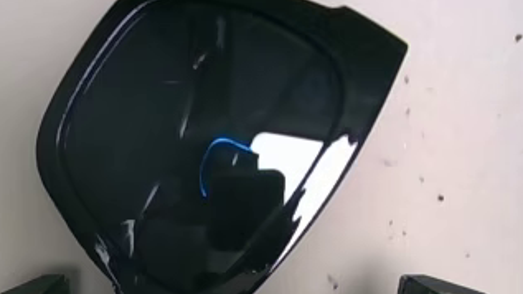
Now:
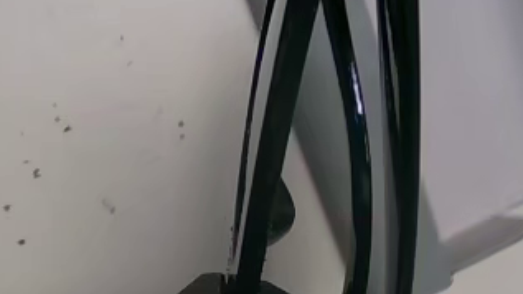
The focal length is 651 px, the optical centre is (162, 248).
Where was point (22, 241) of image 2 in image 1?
hidden
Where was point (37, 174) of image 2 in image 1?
hidden
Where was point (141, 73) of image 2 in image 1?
[419, 85]
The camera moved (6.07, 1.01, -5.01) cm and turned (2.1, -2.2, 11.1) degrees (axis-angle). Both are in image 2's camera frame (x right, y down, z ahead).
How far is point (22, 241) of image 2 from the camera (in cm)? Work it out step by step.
In image 1: hidden, so can't triangulate
Depth ≈ 19.7 cm
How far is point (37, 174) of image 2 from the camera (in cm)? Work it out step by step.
In image 1: hidden, so can't triangulate
Depth ≈ 19.3 cm
